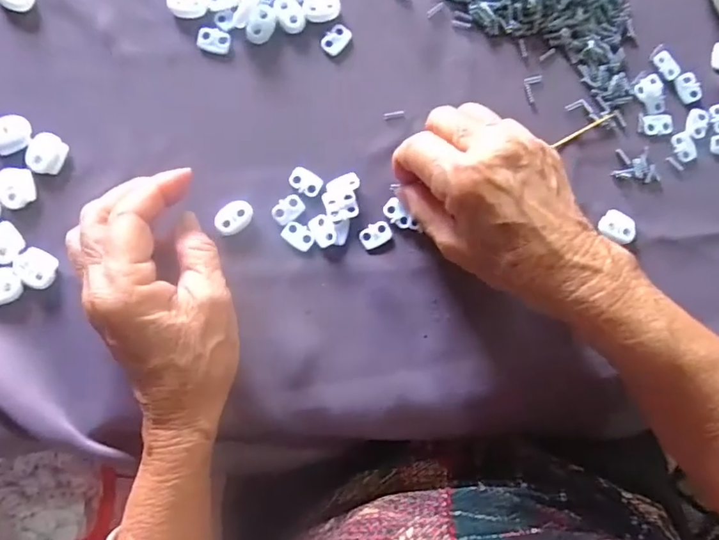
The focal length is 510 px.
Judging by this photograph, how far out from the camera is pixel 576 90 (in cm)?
32.0

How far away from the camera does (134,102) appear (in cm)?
29.7

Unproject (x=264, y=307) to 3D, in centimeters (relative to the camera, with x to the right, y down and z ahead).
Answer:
(-5.5, 2.2, 29.6)

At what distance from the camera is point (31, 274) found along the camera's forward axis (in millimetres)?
281

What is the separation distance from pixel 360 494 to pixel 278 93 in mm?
261

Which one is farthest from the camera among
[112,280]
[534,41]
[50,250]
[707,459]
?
[534,41]

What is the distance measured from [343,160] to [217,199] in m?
0.078

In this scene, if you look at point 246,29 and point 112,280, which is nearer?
point 112,280

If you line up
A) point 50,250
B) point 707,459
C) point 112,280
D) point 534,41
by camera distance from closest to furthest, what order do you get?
point 112,280, point 707,459, point 50,250, point 534,41

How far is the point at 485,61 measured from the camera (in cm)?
31.9

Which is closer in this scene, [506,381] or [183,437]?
[183,437]

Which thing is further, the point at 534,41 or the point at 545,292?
the point at 534,41

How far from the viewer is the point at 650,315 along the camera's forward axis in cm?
23.7

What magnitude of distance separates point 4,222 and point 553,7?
0.345 metres

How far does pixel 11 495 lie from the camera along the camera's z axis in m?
0.509

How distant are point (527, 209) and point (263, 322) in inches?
6.18

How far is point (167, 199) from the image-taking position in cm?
26.0

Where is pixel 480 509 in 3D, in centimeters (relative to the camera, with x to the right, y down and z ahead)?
(7.2, 14.4, 30.7)

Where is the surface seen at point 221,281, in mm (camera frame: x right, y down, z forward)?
(-70, 6, 258)

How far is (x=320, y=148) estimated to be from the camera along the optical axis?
0.306 metres

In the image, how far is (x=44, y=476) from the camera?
0.522 m

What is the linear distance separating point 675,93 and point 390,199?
197 mm

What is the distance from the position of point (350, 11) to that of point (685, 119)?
222 mm
